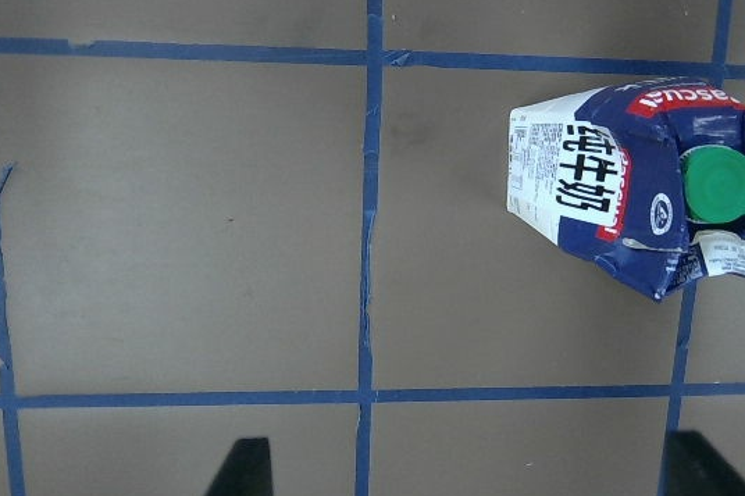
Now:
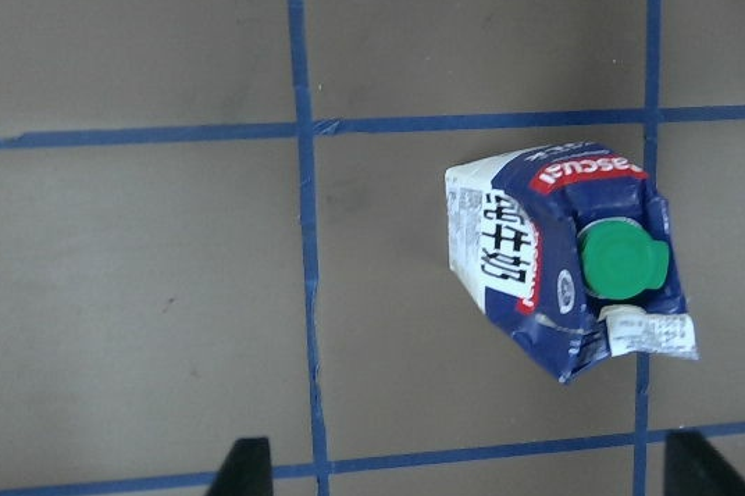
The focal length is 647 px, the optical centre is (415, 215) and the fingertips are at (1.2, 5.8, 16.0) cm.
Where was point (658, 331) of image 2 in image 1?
out of view
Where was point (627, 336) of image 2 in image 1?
[723, 259]
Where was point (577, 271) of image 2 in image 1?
[677, 193]
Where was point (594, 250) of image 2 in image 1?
[695, 174]
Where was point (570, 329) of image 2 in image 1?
[666, 249]
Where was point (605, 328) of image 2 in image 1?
[699, 251]
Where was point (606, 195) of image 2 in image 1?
[707, 123]
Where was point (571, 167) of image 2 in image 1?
[672, 94]
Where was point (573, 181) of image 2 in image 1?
[674, 107]
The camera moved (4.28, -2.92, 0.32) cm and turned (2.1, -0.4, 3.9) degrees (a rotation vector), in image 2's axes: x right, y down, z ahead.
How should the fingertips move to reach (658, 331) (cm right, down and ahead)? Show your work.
Match in image 1: out of view, so can't triangulate
Estimated depth ≈ 25.8 cm
Right of the camera = (x - centre x) · depth / focal length = (658 - 415) · 25.8 / 647 = 9.7 cm
Down from the camera = (y - centre y) · depth / focal length = (331 - 215) · 25.8 / 647 = 4.6 cm
Offset = (right, down, depth) - fingertips = (9.7, 4.6, 25.8) - (1.2, 5.8, 16.0) = (8.5, -1.2, 9.8) cm
If I closed now, would that point be between the fingertips? no
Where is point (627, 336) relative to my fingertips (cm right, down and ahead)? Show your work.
Match in image 1: (723, 259)
Lens distortion: small
With the camera's turn undone = (723, 259) rotated by (-2.1, 0.4, -3.9) degrees = (732, 262)
Disparity in x = 732 - 627 = 105 px
Pixels from centre = 732 - 415 = 317 px
Depth = (focal length · move right - pixels from centre · move ahead) / disparity = (647 · 4.28 - 317 · 0.32) / 105 = (2769.16 - 101.44) / 105 = 2667.72 / 105 = 25.4 cm
Right of the camera = (x - centre x) · depth / focal length = (627 - 415) · 25.4 / 647 = 8.3 cm
Down from the camera = (y - centre y) · depth / focal length = (336 - 215) · 25.4 / 647 = 4.8 cm
Offset = (right, down, depth) - fingertips = (8.3, 4.8, 25.4) - (1.2, 5.8, 16.0) = (7.1, -1.0, 9.4) cm
If I closed now, would that point be between the fingertips? no
